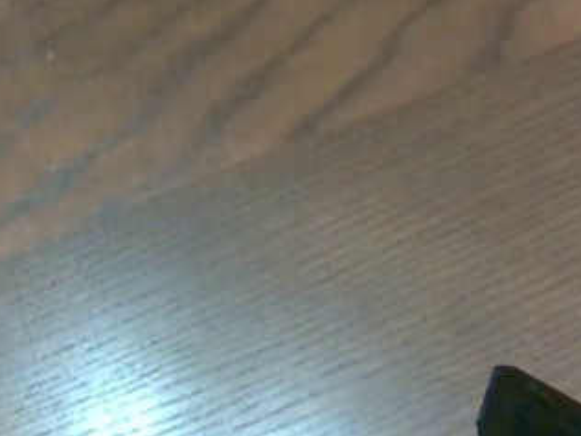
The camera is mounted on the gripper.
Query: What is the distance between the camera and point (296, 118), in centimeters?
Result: around 21.5 centimeters
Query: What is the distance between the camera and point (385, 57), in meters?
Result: around 0.214 meters
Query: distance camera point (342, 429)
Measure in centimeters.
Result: around 24.3 centimeters
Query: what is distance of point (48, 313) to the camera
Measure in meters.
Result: around 0.219 meters
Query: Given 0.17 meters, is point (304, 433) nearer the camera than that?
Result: no
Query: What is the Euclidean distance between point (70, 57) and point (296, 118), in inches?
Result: around 3.3 inches
